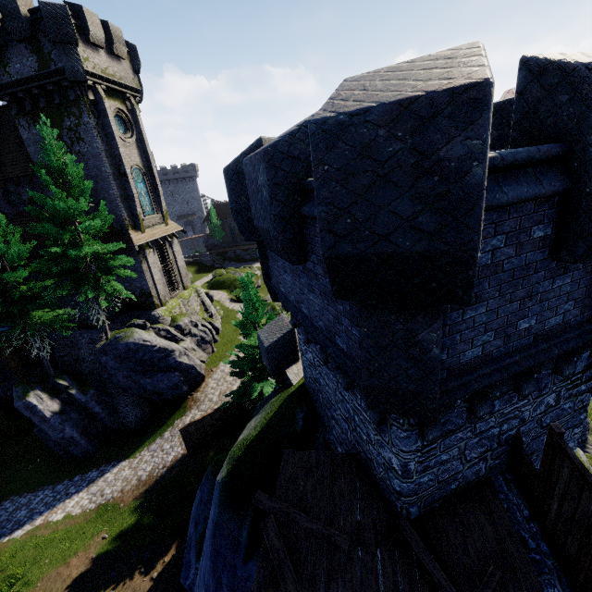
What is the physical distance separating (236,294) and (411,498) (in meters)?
36.8

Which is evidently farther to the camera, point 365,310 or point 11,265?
point 11,265

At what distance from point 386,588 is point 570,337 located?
15.1ft

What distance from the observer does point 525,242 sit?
3.39 metres

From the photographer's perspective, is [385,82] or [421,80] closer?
[421,80]

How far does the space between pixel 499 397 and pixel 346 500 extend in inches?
135

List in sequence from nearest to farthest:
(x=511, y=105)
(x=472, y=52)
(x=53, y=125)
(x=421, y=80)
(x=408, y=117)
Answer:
(x=408, y=117)
(x=421, y=80)
(x=472, y=52)
(x=511, y=105)
(x=53, y=125)

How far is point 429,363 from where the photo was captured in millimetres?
3342

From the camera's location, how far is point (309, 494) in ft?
19.5

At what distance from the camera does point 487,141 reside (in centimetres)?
211

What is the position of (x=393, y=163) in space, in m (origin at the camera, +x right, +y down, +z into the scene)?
(0.79, -1.07, 2.39)

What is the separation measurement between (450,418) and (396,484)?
5.01 ft

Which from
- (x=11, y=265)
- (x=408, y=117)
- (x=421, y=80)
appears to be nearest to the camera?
(x=408, y=117)

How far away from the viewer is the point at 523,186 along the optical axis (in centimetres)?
306

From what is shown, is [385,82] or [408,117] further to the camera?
[385,82]

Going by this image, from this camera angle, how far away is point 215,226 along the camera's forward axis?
206ft

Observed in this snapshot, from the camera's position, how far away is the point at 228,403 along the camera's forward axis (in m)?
19.3

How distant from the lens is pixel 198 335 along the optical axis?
85.8 ft

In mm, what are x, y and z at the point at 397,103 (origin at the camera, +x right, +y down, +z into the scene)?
(763, -1453, 2230)

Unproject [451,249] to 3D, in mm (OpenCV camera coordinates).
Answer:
(1296, -388, 2461)

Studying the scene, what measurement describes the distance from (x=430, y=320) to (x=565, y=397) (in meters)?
5.08

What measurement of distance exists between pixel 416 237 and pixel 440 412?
108 inches

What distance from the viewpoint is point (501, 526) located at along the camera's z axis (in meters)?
4.98
